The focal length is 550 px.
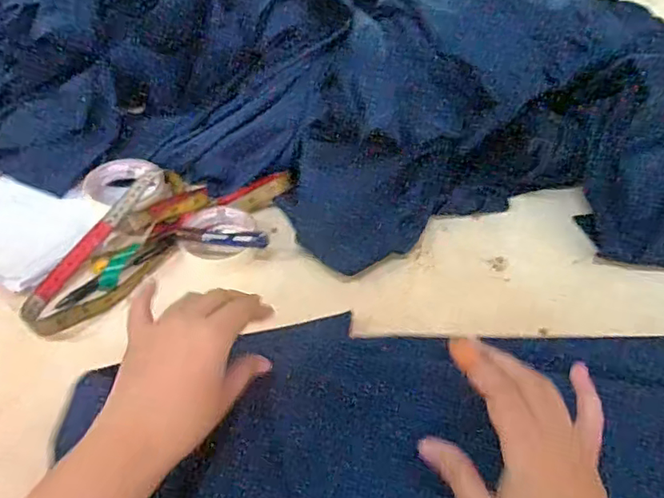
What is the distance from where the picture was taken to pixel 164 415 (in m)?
0.319

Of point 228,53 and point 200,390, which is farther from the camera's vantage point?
point 228,53

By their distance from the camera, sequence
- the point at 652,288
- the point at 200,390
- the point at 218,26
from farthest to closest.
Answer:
the point at 218,26 > the point at 652,288 > the point at 200,390

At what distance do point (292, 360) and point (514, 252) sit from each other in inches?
11.19

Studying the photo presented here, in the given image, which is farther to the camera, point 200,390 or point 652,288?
point 652,288

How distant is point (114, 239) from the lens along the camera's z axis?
57.8cm

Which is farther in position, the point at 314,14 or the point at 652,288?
the point at 314,14

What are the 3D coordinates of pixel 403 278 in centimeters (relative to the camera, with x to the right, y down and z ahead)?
(7.3, 3.0, 55.8)

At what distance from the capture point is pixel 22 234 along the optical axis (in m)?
0.599

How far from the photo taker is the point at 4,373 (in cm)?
48.9

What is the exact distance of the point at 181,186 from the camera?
25.44 inches

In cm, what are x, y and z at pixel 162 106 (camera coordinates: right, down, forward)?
(-21.7, -18.3, 70.3)

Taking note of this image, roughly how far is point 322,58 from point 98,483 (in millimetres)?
507

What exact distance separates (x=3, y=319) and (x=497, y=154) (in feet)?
1.785

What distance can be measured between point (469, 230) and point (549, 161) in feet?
0.429

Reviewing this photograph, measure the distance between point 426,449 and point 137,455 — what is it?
16.5cm

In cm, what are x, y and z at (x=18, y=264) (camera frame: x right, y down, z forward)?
(-32.3, 1.6, 56.4)

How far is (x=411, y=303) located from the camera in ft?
1.741

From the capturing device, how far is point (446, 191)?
608 millimetres

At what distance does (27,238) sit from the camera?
0.595 metres

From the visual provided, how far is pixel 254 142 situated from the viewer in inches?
25.41

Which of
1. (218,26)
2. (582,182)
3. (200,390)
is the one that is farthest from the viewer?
(218,26)

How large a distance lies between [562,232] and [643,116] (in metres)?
0.159
